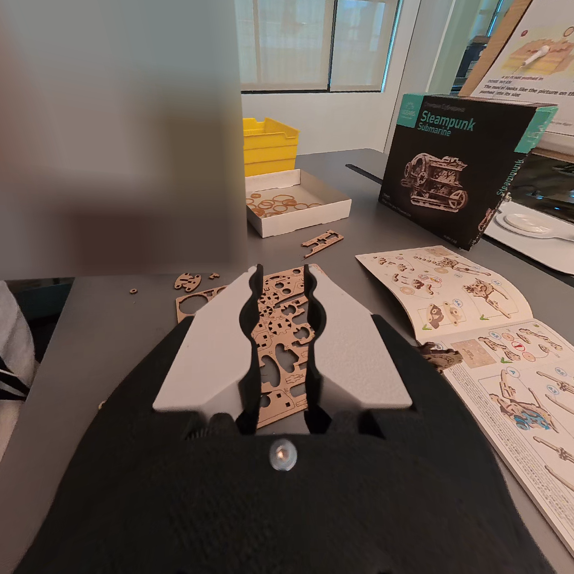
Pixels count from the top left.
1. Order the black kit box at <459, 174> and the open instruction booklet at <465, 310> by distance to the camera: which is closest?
open instruction booklet
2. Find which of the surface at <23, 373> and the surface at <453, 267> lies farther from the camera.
surface at <453, 267>
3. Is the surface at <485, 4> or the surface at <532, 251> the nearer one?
surface at <532, 251>
